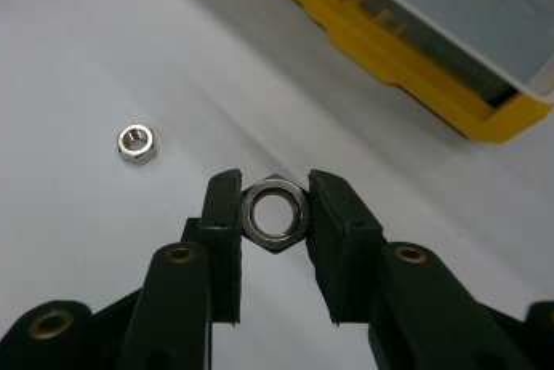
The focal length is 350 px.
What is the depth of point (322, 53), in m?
0.25
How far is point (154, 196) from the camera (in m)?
0.20
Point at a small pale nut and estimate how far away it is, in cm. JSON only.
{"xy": [136, 135], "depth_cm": 21.3}
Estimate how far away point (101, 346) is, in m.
0.06
